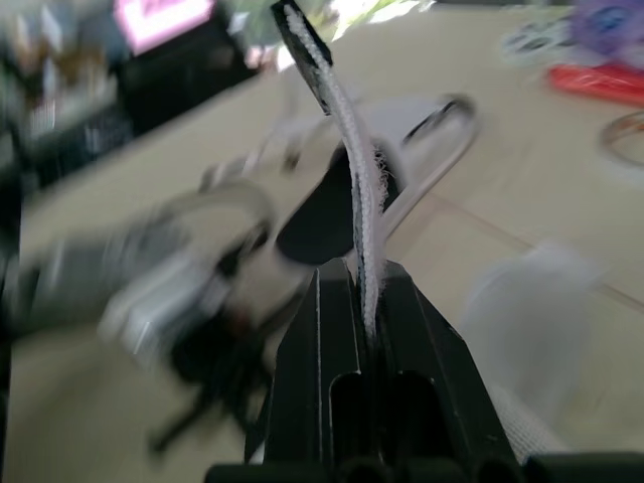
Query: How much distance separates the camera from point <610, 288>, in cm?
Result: Somewhere near 22.9 cm.
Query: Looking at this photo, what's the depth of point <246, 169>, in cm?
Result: That's 44.0 cm.
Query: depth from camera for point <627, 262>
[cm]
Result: Roughly 23.8 cm.
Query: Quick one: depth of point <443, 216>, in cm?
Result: It's roughly 31.1 cm from the lens.
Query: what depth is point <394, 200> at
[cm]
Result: Point <394, 200> sits about 31.1 cm away.
